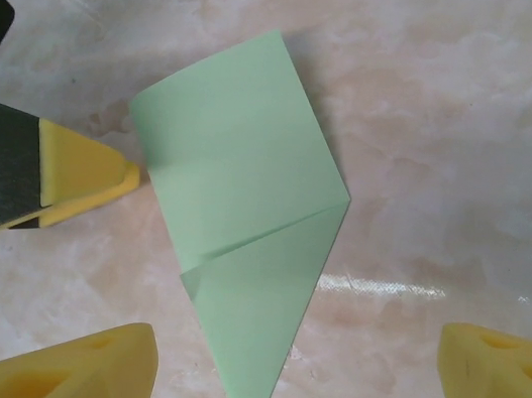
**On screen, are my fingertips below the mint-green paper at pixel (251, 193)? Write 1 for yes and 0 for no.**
1

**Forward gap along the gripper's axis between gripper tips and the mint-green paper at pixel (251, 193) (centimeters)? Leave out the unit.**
12.8

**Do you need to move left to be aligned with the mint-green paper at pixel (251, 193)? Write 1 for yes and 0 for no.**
1

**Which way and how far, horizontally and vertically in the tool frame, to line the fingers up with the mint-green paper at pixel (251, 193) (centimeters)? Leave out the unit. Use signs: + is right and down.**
(-2.4, 2.4)

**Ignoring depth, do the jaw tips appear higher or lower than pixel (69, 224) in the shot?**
lower

